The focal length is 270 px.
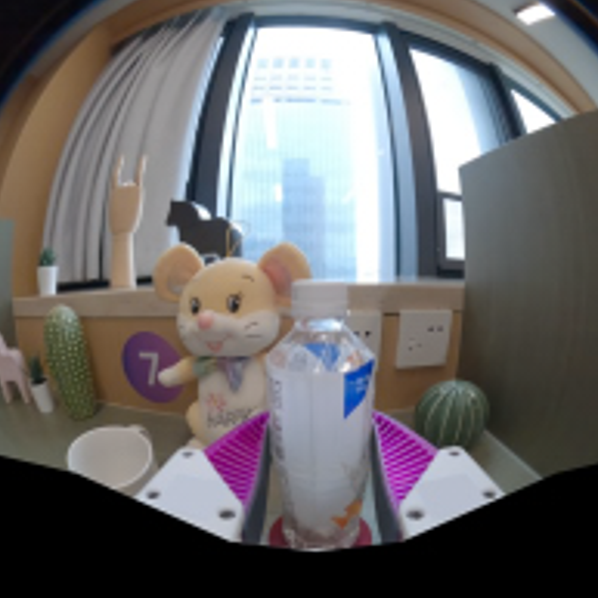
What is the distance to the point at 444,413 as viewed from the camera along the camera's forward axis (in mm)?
262

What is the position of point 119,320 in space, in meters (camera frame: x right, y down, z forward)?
(-0.289, 0.032, 0.363)

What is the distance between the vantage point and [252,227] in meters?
0.981

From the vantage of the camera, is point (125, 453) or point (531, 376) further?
point (531, 376)

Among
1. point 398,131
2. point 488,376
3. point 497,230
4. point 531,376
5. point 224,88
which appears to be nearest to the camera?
point 531,376

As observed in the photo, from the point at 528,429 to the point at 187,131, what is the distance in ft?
3.444

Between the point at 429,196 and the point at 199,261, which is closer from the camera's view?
the point at 199,261

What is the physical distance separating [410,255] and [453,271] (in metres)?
0.188

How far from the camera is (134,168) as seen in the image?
0.623 meters

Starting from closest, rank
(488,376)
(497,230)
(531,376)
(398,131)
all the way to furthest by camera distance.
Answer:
1. (531,376)
2. (497,230)
3. (488,376)
4. (398,131)

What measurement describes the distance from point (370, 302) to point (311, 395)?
27.4 centimetres

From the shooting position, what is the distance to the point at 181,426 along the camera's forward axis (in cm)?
35.1

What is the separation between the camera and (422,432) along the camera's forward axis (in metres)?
0.283

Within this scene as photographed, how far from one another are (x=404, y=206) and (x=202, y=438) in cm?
101.7

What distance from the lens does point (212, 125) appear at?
80.9 cm

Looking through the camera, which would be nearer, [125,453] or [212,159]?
[125,453]

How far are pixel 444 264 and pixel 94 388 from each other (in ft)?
3.615

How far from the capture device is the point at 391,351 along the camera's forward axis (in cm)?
38.3

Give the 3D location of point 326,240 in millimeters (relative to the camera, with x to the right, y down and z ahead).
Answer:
(104, -225, 1016)

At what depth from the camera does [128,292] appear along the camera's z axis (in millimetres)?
359

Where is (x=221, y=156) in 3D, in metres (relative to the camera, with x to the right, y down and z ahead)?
(-0.280, -0.501, 0.834)

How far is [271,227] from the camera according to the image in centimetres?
98.7

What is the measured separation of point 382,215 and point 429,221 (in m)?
0.204
